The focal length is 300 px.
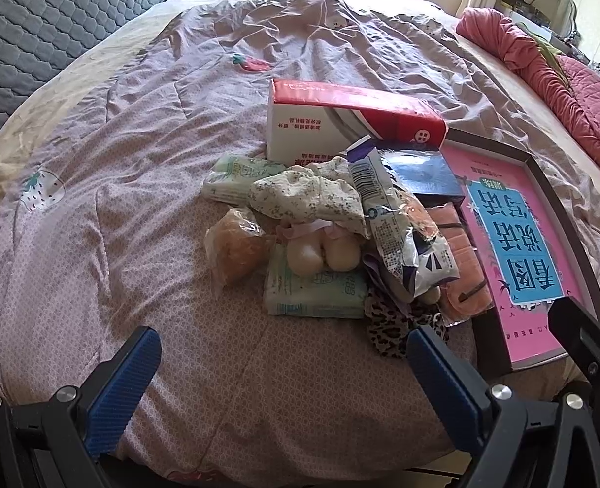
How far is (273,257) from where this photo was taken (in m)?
0.219

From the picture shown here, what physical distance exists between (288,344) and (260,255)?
0.218ft

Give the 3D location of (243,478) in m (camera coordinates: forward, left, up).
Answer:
(0.168, 0.039, -0.170)

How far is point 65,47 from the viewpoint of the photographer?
0.404 metres

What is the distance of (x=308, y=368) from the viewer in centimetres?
19.5

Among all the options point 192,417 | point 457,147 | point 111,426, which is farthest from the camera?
point 457,147

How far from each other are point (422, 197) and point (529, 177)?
30.6cm

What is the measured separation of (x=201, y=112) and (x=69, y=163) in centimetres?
17.5

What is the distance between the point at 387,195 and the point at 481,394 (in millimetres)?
147

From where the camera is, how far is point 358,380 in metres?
0.196

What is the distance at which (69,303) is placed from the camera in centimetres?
19.0

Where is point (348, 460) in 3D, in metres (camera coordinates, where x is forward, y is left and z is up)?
(0.182, -0.038, -0.161)

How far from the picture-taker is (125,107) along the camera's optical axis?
0.331 metres

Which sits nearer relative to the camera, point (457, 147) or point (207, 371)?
point (207, 371)

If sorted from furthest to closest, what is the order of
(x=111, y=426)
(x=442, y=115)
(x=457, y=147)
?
1. (x=442, y=115)
2. (x=457, y=147)
3. (x=111, y=426)

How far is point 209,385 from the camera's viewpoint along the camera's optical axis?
182 millimetres

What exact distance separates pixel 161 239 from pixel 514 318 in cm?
33.3

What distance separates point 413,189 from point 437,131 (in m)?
0.091

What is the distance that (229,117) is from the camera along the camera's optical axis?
13.29 inches

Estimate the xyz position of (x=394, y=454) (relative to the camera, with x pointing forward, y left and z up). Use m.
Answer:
(0.186, -0.075, -0.163)

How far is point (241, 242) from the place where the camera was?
0.679ft

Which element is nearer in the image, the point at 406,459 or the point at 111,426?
the point at 111,426
